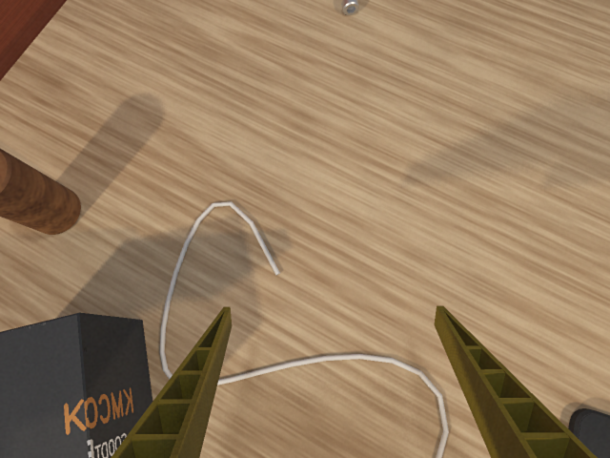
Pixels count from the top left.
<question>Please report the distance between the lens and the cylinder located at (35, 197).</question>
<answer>9.1 in</answer>
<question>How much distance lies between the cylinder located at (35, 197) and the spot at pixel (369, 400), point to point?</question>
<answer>8.8 in</answer>
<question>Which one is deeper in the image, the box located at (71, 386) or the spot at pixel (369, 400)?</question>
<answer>the spot at pixel (369, 400)</answer>
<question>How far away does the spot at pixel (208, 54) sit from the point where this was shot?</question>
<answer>11.9 in</answer>
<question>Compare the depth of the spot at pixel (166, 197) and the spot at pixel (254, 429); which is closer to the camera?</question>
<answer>the spot at pixel (254, 429)</answer>
